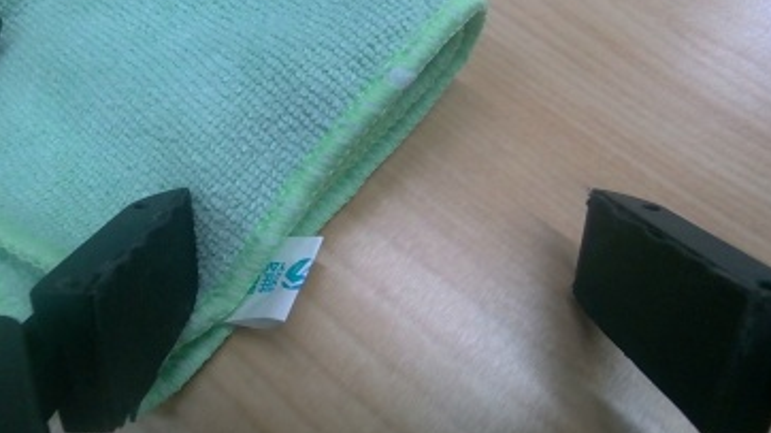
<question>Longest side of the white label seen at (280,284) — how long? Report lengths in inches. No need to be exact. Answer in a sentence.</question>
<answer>In the real world, the longest dimension of the white label seen at (280,284) is about 1 inch.</answer>
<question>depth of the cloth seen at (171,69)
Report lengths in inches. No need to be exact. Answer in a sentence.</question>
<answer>The depth of the cloth seen at (171,69) is 4 inches.</answer>
